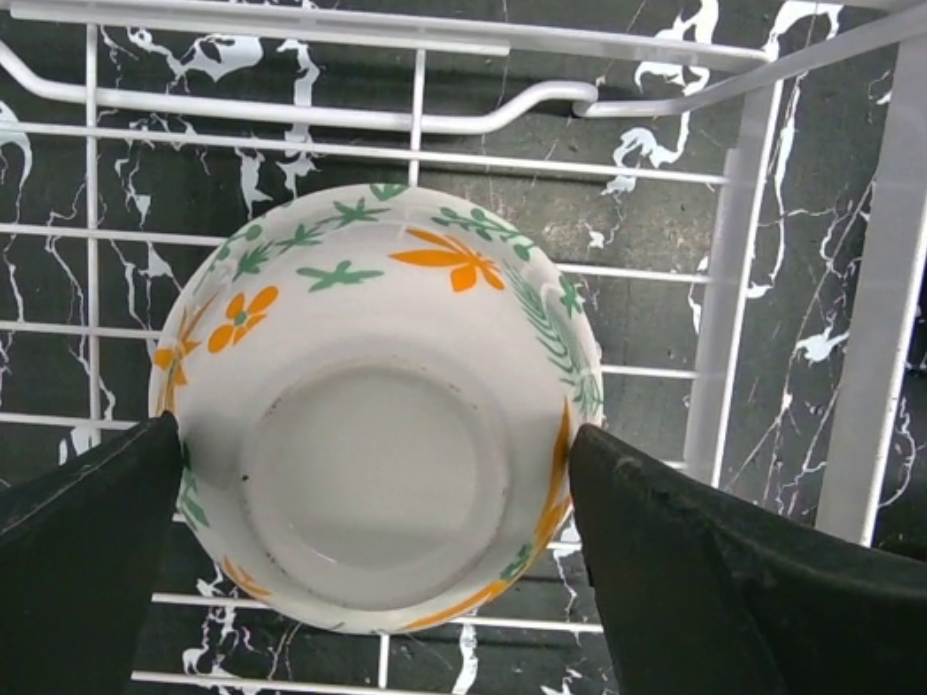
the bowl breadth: 9.8 centimeters.
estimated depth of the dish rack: 11.4 centimeters.
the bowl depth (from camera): 13.1 centimeters.
